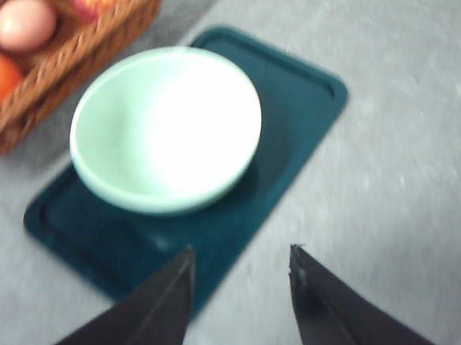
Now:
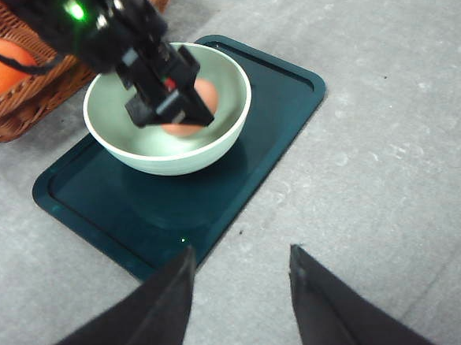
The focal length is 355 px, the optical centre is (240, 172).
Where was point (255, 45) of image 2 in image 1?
[268, 37]
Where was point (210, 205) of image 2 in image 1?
[216, 237]
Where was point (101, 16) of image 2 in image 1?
moved
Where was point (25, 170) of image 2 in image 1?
[16, 190]
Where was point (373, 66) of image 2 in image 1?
[404, 63]
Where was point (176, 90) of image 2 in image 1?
moved
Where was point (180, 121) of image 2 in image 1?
moved
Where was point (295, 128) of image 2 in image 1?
[311, 144]
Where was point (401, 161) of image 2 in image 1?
[431, 185]
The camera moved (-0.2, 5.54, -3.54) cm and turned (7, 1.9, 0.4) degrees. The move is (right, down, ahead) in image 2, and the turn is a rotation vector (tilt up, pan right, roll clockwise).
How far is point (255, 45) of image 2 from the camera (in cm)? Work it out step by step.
Match in image 1: (268, 37)
Lens distortion: small
With the camera's turn undone = (268, 37) rotated by (-7, -1.9, -0.4) degrees = (255, 85)
Disparity in y = 85 − 45 = 40 px
Pixels from centre = 85 − 172 = -87 px
Depth = (focal length × move down − pixels from centre × move ahead) ÷ disparity = (355 × 5.54 − (-87) × (-3.54)) ÷ 40 = (1966.7 − 307.98) ÷ 40 = 1658.72 ÷ 40 = 41.5 cm
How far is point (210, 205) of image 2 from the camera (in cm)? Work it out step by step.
Match in image 1: (216, 237)
Lens distortion: small
With the camera's turn undone = (216, 237) rotated by (-7, -1.9, -0.4) degrees = (204, 284)
Disparity in y = 284 − 205 = 79 px
Pixels from centre = 284 − 172 = 112 px
Depth = (focal length × move down − pixels from centre × move ahead) ÷ disparity = (355 × 5.54 − 112 × (-3.54)) ÷ 79 = (1966.7 − (-396.48)) ÷ 79 = 2363.18 ÷ 79 = 29.9 cm
